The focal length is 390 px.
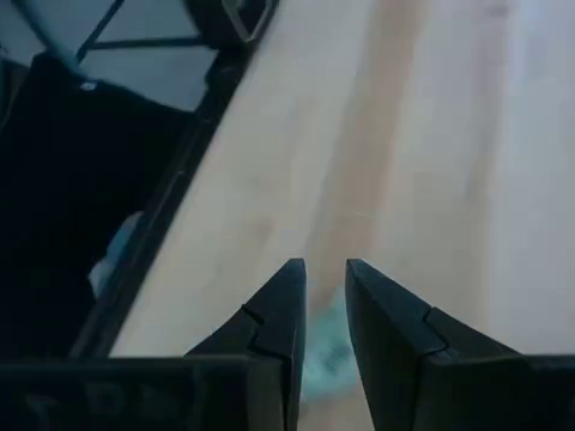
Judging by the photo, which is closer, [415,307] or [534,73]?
[415,307]

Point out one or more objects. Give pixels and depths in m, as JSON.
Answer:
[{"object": "black frame rail", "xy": [174, 205], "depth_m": 0.197}, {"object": "loose packet", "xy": [327, 347], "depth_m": 0.136}]

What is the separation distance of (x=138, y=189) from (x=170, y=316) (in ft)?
0.263

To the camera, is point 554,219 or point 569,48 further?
point 569,48

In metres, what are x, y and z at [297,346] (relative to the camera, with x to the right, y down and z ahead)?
(0.002, 0.026, 0.077)

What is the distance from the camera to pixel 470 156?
164 millimetres

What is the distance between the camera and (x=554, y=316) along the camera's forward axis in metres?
0.126

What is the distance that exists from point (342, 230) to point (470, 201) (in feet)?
0.172

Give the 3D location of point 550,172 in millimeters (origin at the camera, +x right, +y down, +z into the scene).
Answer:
(104, -17, 151)

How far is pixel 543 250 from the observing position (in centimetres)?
13.7

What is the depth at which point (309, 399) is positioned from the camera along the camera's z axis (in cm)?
13.5

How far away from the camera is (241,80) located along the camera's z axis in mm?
230

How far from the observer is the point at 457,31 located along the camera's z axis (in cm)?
20.2

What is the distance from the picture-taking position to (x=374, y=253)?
0.155 meters

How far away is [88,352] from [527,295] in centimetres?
17.6

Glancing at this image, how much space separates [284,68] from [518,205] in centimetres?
14.4

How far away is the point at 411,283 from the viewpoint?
0.145 meters

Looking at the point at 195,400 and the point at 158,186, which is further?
the point at 158,186
